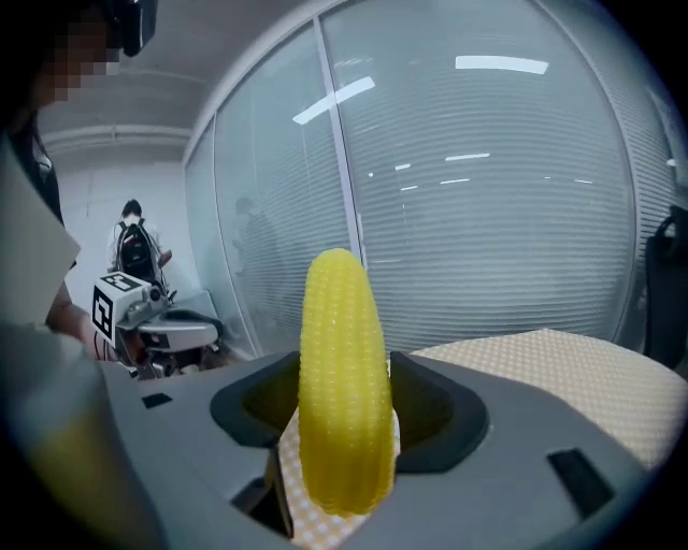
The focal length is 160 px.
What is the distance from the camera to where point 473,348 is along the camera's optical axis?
31.7 cm

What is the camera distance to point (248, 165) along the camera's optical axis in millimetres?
740

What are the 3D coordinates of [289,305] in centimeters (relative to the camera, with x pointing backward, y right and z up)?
(-84.4, -29.5, -17.2)

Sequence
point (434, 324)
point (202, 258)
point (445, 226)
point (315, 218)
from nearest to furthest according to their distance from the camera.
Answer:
point (445, 226) → point (434, 324) → point (315, 218) → point (202, 258)

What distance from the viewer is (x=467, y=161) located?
1.096ft

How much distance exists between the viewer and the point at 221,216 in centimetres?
99.6

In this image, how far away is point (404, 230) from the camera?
47.9 centimetres

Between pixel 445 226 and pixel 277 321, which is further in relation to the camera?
pixel 277 321

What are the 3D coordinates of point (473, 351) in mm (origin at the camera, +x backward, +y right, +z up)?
(-308, 311, -188)

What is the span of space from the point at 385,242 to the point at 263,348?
1235mm

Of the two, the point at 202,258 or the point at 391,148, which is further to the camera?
the point at 202,258

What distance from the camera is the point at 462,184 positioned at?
36.0 centimetres

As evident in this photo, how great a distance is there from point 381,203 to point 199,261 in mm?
2007

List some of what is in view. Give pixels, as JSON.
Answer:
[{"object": "person", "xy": [134, 250]}, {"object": "cob", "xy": [344, 388]}]

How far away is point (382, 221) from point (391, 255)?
0.373ft

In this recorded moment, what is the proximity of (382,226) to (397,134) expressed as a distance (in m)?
0.301

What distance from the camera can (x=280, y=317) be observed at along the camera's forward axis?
921 mm

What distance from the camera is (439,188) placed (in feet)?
1.299
